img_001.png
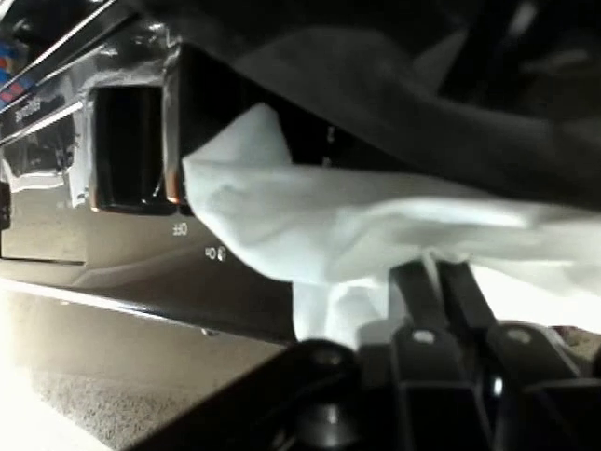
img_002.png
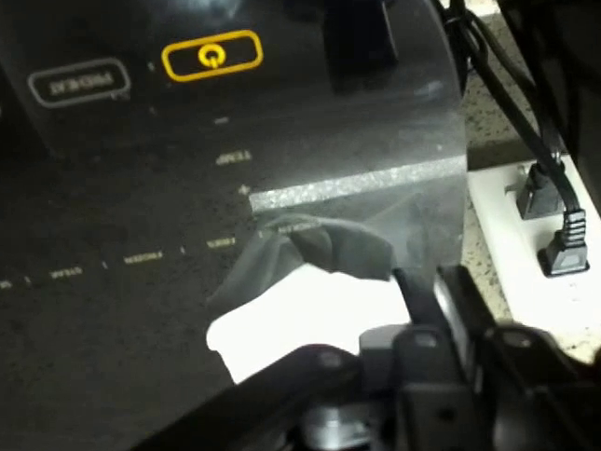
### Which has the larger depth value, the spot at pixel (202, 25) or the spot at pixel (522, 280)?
The spot at pixel (522, 280).

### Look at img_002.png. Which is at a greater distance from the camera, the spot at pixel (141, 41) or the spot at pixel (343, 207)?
The spot at pixel (343, 207).

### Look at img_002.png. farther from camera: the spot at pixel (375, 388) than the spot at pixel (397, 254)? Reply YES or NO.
NO.

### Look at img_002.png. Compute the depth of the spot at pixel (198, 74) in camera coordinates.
17 centimeters.

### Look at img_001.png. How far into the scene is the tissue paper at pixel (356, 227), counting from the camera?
18 centimeters.

